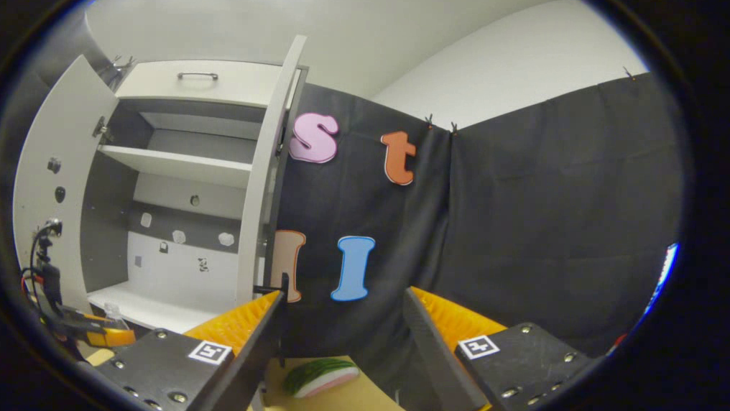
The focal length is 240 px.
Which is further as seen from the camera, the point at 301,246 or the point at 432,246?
the point at 432,246

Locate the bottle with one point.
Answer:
[113,315]

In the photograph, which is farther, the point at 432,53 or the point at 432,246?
the point at 432,53

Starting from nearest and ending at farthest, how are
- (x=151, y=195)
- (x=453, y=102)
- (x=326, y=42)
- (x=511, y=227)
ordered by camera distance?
1. (x=151, y=195)
2. (x=511, y=227)
3. (x=453, y=102)
4. (x=326, y=42)

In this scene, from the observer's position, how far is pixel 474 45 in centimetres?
107.9

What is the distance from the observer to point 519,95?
2.618ft

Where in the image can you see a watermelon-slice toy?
[320,375]

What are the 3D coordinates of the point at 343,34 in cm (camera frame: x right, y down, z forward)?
(-11.4, -142.8, 124.9)

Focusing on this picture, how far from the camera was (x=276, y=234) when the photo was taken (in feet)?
2.258

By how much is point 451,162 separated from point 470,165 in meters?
0.107

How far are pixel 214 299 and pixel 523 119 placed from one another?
1270mm

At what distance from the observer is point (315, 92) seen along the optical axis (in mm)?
811

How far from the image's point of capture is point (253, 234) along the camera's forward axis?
6.25 inches

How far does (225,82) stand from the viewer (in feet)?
1.151

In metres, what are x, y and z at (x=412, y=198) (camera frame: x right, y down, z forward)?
(0.186, -0.029, 0.877)

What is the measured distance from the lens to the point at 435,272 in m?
0.848

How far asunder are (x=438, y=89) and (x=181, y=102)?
1.454 meters

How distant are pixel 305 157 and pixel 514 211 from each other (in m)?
0.747

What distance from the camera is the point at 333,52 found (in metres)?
1.460
